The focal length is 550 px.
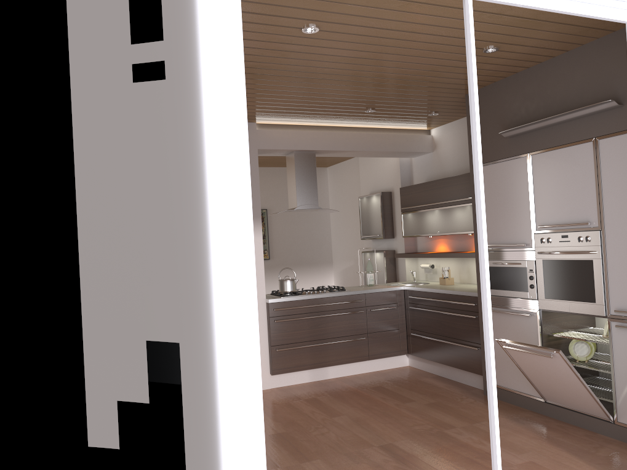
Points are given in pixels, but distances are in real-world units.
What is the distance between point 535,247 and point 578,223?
0.46m

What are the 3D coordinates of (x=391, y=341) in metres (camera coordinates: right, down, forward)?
(0.85, 1.16, 5.99)

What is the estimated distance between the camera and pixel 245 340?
6.28ft

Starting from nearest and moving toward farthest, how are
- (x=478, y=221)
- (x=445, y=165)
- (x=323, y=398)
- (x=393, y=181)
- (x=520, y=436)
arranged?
1. (x=478, y=221)
2. (x=520, y=436)
3. (x=323, y=398)
4. (x=445, y=165)
5. (x=393, y=181)

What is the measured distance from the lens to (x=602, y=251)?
146 inches

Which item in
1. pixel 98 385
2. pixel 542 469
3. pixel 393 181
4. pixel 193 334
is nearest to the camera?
pixel 98 385

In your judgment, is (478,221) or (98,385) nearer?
(98,385)

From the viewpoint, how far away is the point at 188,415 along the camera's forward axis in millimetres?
1798

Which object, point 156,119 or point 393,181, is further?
point 393,181

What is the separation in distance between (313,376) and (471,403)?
1710 mm

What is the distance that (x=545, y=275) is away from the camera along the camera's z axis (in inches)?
164

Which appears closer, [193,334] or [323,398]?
[193,334]

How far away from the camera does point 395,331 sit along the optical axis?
19.7ft

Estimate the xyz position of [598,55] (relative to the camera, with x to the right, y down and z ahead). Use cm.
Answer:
(192, -121, 367)

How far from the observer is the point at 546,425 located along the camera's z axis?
13.2 ft

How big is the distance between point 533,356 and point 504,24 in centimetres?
223

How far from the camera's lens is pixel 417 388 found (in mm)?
5211

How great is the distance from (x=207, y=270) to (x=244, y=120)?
1.80 ft

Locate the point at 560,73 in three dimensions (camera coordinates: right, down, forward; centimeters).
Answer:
(179, -117, 396)

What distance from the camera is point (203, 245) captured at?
184 centimetres

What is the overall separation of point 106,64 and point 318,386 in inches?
172

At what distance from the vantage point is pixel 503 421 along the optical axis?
13.6 feet

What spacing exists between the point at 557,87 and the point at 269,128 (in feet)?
9.11
